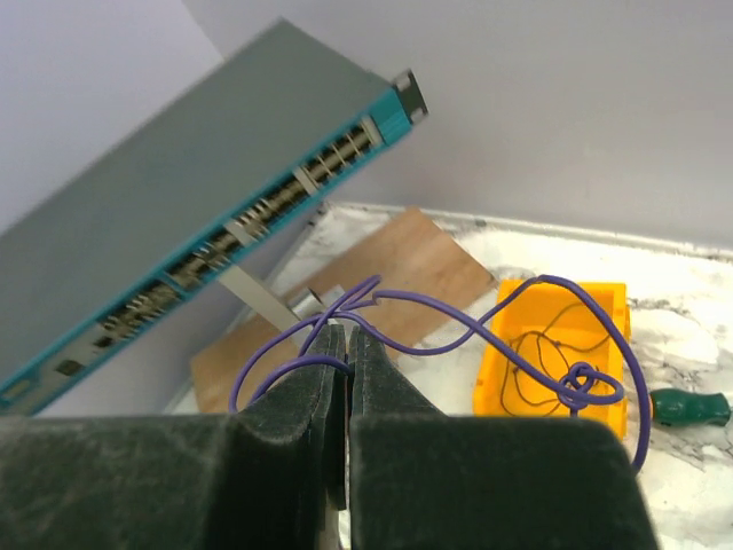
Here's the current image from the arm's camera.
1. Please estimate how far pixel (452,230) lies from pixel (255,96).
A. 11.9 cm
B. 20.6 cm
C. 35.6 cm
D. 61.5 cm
C
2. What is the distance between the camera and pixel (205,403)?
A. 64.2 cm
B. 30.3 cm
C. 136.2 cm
A
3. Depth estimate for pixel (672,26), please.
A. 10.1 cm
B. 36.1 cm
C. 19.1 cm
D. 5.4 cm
B
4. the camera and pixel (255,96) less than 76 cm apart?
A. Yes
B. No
A
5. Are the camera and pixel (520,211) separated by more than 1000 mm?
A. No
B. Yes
A
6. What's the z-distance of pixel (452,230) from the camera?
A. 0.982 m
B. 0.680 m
B
